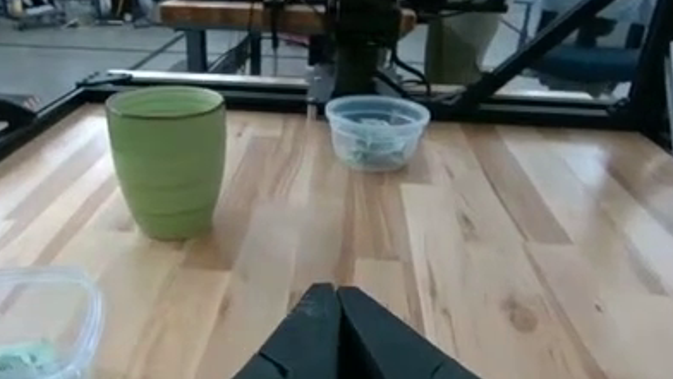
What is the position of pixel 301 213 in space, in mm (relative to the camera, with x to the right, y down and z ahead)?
(-33, 22, 509)

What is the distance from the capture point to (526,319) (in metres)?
0.390

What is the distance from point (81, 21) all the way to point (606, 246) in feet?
17.632

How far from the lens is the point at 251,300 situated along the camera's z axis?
38.7 centimetres

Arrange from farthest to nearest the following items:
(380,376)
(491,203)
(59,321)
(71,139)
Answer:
(71,139) → (491,203) → (59,321) → (380,376)

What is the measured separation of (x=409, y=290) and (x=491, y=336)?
0.224 ft

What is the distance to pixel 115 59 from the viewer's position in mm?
4031

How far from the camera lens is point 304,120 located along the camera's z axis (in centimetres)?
75.2

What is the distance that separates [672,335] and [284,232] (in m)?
0.292

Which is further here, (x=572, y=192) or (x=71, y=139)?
(x=71, y=139)

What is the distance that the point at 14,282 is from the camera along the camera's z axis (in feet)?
1.258

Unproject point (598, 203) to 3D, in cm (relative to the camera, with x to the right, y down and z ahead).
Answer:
(25.3, 1.4, 56.2)

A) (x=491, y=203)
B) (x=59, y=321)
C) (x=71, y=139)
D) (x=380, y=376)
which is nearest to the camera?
(x=380, y=376)

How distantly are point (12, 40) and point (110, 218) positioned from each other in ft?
15.761

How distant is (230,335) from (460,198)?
293 mm

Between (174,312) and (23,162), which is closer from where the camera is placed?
(174,312)

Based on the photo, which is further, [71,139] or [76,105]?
[76,105]

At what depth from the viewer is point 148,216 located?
441mm

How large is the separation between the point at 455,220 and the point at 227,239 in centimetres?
20.7

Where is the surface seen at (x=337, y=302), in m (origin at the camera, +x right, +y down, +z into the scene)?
(0.000, 0.020, 0.097)

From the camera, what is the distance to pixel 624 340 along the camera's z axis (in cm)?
37.7

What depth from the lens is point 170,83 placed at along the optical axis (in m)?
0.844

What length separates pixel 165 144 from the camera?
0.408 meters
